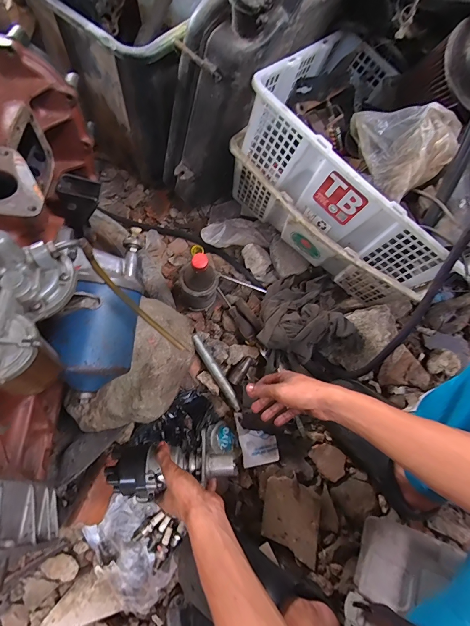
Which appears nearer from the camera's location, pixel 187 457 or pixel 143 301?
pixel 187 457

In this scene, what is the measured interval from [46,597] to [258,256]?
0.752m

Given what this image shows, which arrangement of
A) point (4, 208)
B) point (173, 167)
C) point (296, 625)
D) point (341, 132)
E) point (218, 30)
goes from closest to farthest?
point (4, 208) < point (296, 625) < point (218, 30) < point (341, 132) < point (173, 167)

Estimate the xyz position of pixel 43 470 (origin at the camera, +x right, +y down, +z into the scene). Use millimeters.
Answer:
(-260, 213, 439)

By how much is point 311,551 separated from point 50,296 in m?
0.599

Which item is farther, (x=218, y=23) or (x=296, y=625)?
(x=218, y=23)

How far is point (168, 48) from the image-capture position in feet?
1.786

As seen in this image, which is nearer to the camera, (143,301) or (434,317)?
(143,301)

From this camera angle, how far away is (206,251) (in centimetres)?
82.4

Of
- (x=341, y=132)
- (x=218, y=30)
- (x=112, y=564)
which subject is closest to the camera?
(x=218, y=30)

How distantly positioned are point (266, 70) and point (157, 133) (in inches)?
11.69

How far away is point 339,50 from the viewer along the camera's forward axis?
2.279 ft

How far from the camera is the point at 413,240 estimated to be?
54.3 centimetres

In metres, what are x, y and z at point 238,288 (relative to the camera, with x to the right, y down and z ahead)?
(0.007, -0.059, 0.785)

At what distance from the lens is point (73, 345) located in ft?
1.318

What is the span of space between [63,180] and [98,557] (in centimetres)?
63.6

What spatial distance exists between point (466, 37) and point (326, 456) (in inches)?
29.25

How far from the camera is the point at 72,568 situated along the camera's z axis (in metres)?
0.560

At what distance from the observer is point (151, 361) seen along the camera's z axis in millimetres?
501

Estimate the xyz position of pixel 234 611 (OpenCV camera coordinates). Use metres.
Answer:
(-0.001, 0.304, 0.338)

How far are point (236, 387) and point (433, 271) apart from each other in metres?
0.413

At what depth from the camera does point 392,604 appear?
0.462m

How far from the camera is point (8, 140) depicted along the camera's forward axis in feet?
1.209
